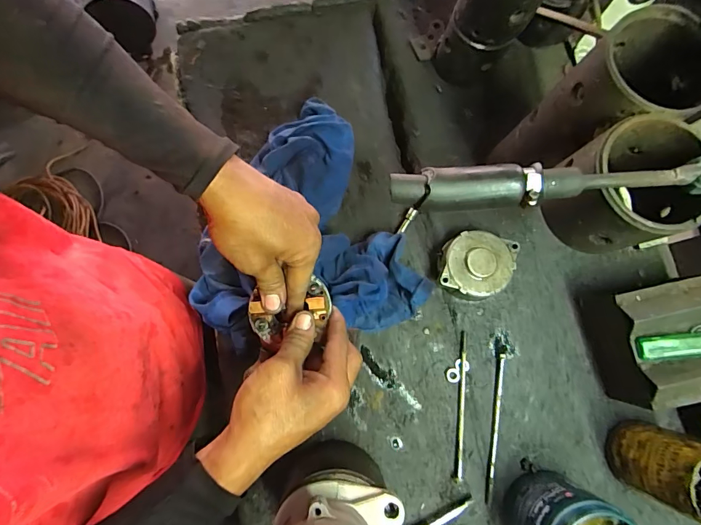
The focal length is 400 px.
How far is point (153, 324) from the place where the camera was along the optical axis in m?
0.411

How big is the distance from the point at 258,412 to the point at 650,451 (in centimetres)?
40.3

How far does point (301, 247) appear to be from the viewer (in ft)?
1.046

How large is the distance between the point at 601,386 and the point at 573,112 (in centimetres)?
33.2

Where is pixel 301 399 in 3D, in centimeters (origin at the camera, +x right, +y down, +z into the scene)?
(-3.7, 10.3, 30.2)

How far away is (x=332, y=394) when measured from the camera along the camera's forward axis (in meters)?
0.314

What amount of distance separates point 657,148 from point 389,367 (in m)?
0.331

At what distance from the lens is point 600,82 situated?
0.322 meters

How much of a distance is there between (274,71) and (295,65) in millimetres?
29

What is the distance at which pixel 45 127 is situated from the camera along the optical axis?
1.504 metres

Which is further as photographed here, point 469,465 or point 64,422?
point 469,465

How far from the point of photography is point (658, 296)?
43.6 centimetres

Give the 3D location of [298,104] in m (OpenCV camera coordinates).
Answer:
(-0.072, -0.215, 0.546)

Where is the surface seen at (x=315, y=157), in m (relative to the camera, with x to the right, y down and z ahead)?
(-0.045, -0.130, 0.499)

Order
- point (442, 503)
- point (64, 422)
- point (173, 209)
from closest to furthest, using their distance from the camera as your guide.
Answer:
point (64, 422), point (442, 503), point (173, 209)

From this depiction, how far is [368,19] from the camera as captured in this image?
56.7 cm

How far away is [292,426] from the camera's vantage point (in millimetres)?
295

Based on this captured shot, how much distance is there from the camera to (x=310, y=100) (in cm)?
52.7

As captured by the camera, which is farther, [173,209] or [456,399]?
[173,209]

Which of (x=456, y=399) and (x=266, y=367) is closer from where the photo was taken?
(x=266, y=367)

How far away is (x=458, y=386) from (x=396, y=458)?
0.111 metres

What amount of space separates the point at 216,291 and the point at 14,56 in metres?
0.273

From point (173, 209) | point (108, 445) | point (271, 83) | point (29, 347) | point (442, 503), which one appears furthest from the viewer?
point (173, 209)
